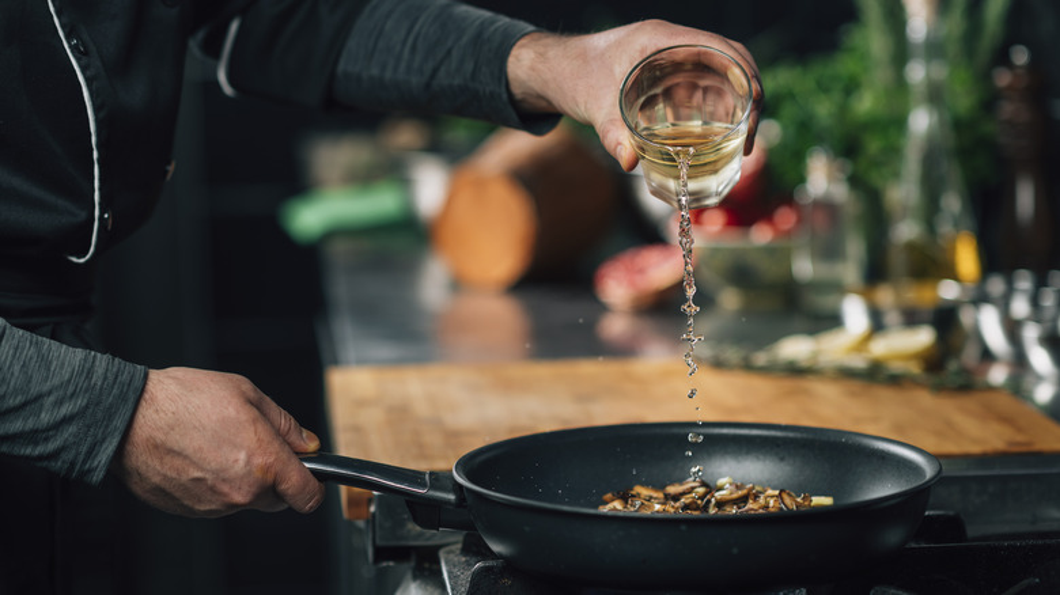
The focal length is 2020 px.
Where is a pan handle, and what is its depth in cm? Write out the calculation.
Pixel: (398, 481)
Edges: (301, 454), (473, 525)
Apparent size = √((473 - 301)² + (525 - 454)²) = 186 px
True size ≈ 10.2 cm
Depth = focal length × true size / apparent size = 2020 × 10.2 / 186 = 110.8 cm
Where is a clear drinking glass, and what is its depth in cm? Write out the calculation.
Pixel: (688, 120)
Edges: (681, 45), (696, 207)
Apparent size = √((696 - 681)² + (207 - 45)²) = 163 px
True size ≈ 9.8 cm
Depth = focal length × true size / apparent size = 2020 × 9.8 / 163 = 121.4 cm
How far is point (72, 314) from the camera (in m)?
1.41
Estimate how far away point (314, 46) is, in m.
1.50
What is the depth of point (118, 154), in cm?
136.5
